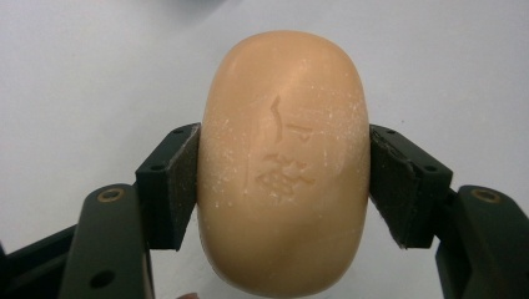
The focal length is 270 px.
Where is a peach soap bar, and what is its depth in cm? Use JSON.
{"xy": [283, 181], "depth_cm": 7.7}
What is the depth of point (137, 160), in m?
0.186
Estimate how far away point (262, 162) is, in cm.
7.8
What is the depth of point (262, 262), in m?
0.079
